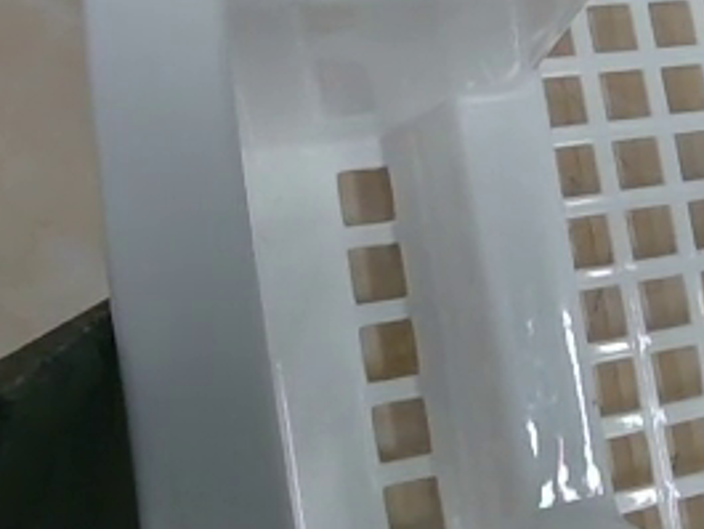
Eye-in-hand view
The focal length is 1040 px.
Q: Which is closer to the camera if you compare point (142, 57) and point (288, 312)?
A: Point (142, 57).
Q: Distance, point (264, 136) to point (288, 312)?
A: About 4.4 centimetres.
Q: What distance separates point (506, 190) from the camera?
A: About 24.8 centimetres.
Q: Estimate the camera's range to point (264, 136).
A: About 25.8 centimetres.
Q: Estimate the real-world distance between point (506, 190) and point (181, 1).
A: About 14.8 centimetres.
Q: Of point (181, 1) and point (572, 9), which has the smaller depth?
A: Point (181, 1).
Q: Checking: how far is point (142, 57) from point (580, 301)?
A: About 16.5 centimetres.
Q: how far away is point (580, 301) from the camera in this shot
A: About 25.2 centimetres.
